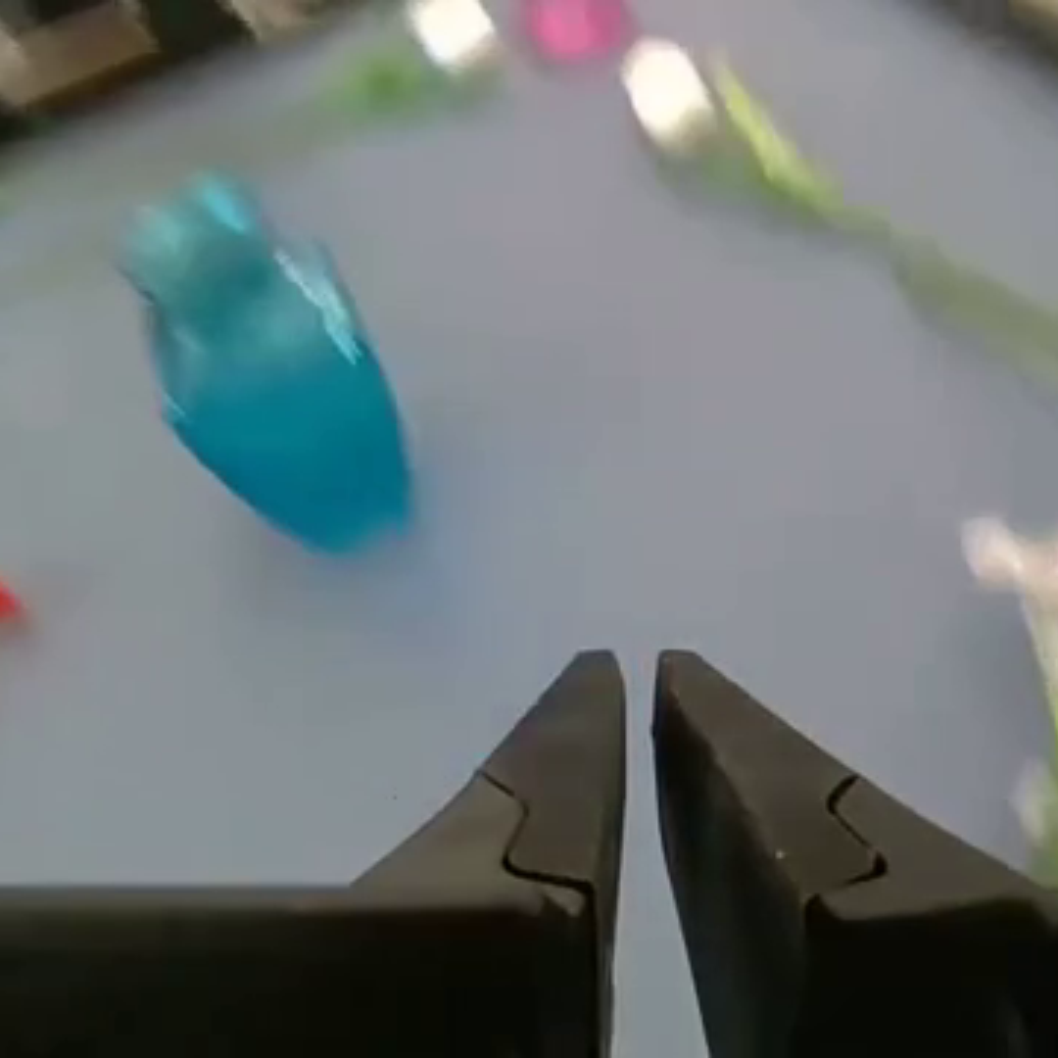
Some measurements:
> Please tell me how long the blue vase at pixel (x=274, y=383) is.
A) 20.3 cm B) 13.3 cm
B
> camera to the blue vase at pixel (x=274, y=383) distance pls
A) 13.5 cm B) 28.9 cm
B
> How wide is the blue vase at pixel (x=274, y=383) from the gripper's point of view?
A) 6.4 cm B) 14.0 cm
A
